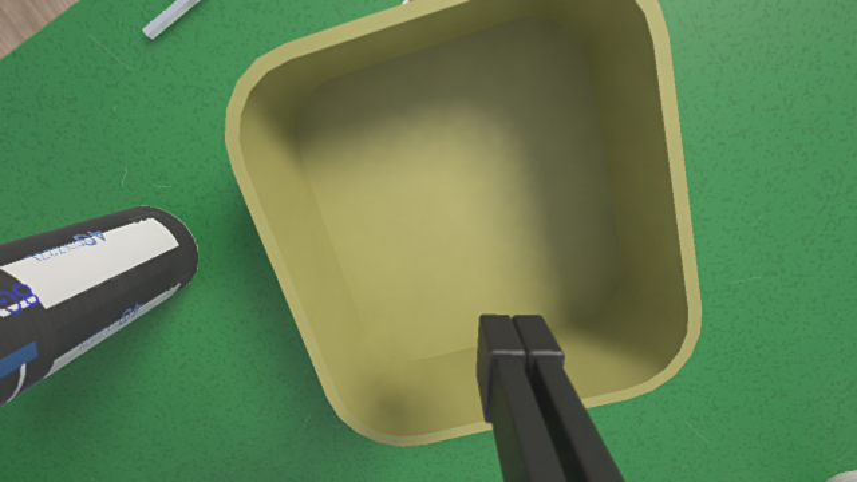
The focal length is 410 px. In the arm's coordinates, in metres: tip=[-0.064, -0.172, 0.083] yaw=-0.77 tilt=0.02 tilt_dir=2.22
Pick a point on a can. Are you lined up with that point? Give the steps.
Can: at (85, 287)
Going straight down, the gripper lands at: (479, 254)
Offset right in the image ≈ -0.163 m
Offset up in the image ≈ 0.007 m (measured parallel to the ground, though from here the point appears below the landing spot)
Image right, in the arm's axes = (cos(yaw), sin(yaw)) = (cos(-0.77), sin(-0.77)) = (0.718, -0.696)
Image up, in the arm's axes = (-sin(yaw), cos(yaw)) = (0.696, 0.718)
Move = offset right × image right + offset up × image up = -0.163 × (0.718, -0.696) + 0.007 × (0.696, 0.718) = (-0.112, 0.118) m
New position = tip + move = (-0.064, -0.172) + (-0.112, 0.118) = (-0.176, -0.054) m
Length of the move = √((-0.112)² + 0.118²) = 0.163 m
Lined up (within 0.02 m)? 0.163 ≥ 0.02, so no
